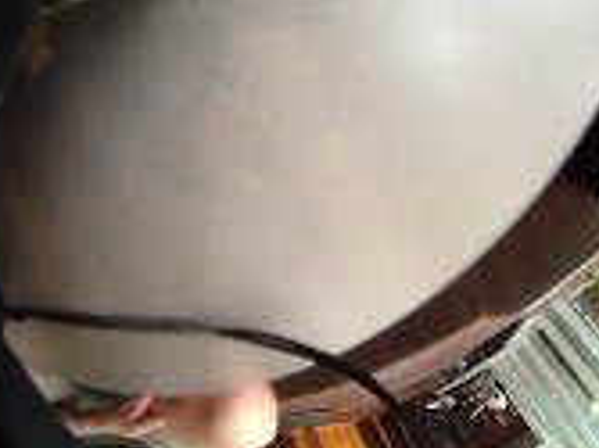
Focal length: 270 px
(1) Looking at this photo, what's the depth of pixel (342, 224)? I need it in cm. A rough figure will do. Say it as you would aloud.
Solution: fifteen centimetres
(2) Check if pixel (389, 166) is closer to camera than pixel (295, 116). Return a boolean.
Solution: false
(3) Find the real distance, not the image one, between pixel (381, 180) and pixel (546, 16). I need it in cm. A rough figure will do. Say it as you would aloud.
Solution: thirteen centimetres
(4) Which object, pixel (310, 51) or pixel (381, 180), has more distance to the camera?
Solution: pixel (381, 180)
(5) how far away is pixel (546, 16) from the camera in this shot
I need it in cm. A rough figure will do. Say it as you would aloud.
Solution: seven centimetres
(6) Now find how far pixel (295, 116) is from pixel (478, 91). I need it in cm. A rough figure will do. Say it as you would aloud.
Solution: nine centimetres
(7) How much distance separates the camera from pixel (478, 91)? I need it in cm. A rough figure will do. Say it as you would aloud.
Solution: ten centimetres
